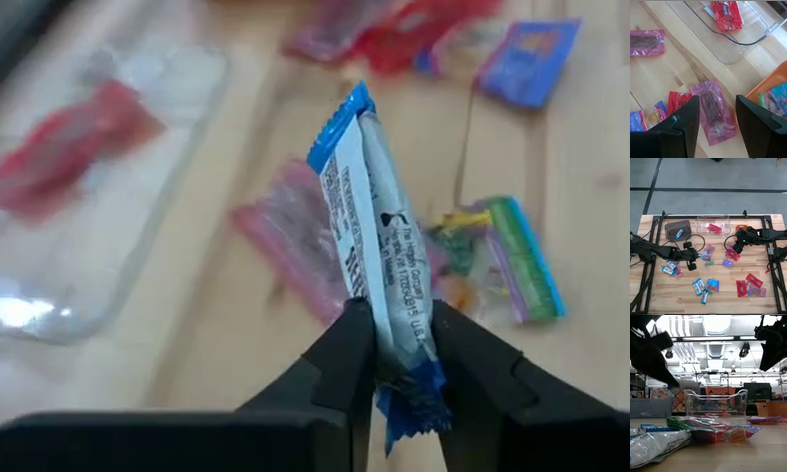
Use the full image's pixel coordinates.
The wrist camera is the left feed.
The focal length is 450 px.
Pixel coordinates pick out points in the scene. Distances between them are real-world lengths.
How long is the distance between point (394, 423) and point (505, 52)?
0.839 feet

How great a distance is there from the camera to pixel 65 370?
231 mm

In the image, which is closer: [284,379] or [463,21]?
[284,379]

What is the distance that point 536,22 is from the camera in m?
0.276

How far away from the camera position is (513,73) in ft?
0.841

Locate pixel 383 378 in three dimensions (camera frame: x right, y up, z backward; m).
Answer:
(0.014, -0.029, -0.090)

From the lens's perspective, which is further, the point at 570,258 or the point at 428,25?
the point at 428,25

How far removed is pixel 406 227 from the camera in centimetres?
10.1

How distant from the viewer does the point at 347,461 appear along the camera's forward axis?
0.177ft

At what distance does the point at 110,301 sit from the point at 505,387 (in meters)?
0.230

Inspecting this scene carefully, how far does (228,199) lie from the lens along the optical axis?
0.265m

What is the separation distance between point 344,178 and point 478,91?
7.55 inches

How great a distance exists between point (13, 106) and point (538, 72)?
0.374 m

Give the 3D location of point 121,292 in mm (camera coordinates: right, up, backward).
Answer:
(-103, -31, -248)

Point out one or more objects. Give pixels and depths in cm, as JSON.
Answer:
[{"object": "blue-and-white sweet", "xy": [375, 258], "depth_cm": 10.0}]

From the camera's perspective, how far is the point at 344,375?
0.222ft

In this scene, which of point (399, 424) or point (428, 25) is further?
point (428, 25)

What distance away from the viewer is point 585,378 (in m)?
0.173
